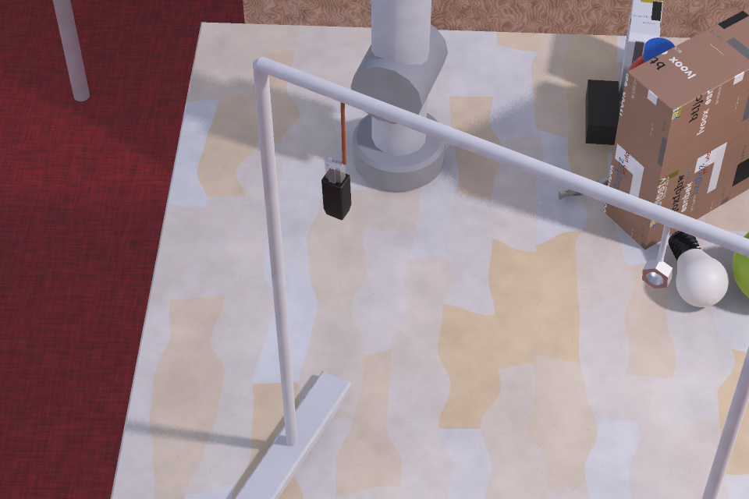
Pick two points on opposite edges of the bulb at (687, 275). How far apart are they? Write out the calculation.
True span ≈ 4.1 cm
Edges: (676, 287), (708, 255)
Span in pixels = √((708 - 676)² + (287 - 255)²) = 45 px
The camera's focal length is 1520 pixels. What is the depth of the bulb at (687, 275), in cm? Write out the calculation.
Distance from the camera = focal length × true span / span in pixels = 1520 × 4.1 / 45 = 138.5 cm
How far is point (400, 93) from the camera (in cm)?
142.6
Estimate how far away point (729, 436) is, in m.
1.003
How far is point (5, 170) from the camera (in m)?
2.563
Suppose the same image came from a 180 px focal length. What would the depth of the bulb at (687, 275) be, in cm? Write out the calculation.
Distance from the camera = focal length × true span / span in pixels = 180 × 4.1 / 45 = 16.4 cm
